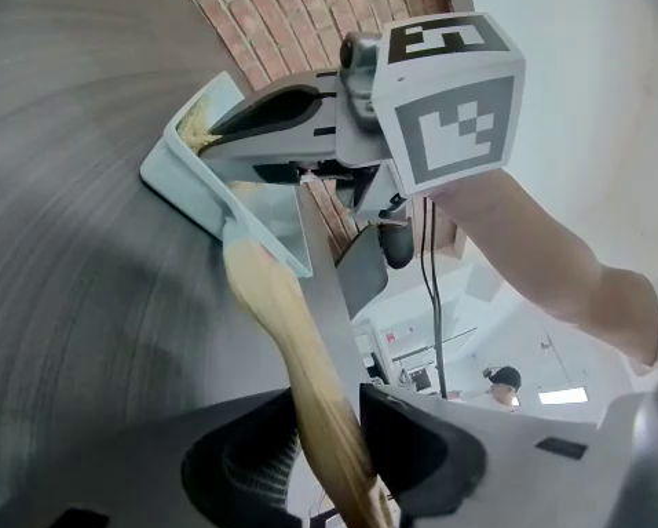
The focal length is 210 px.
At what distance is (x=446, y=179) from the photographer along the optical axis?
11.1cm

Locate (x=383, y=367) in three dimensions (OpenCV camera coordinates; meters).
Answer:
(0.308, 0.575, 1.058)

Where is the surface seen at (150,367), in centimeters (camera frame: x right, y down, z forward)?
(-6.9, 3.8, 5.9)

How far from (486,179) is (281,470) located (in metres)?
0.24

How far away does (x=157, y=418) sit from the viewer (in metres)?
0.05

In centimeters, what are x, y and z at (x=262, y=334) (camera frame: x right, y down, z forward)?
(-5.1, 5.2, 14.7)

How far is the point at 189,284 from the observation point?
3.85 inches

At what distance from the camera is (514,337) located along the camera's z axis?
2.61 meters

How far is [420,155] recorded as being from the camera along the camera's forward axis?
97 mm

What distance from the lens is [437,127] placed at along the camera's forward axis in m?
0.08

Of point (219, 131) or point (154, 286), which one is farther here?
point (219, 131)

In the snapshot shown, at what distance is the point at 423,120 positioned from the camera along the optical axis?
0.260 ft

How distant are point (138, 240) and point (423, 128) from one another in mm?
138

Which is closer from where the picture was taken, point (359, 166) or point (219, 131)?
point (359, 166)

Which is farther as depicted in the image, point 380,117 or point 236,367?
point 236,367

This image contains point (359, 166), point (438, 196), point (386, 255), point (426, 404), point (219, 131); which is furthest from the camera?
point (386, 255)

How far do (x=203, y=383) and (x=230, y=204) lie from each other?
3.91 inches

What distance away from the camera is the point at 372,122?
0.10m

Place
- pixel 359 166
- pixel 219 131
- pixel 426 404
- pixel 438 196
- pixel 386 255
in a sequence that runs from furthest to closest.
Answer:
pixel 386 255, pixel 438 196, pixel 219 131, pixel 359 166, pixel 426 404

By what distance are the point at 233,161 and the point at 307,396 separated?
0.473 ft

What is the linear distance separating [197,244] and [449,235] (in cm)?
133.0

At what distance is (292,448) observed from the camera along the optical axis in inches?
2.99

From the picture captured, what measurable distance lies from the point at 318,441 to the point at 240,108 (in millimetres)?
210
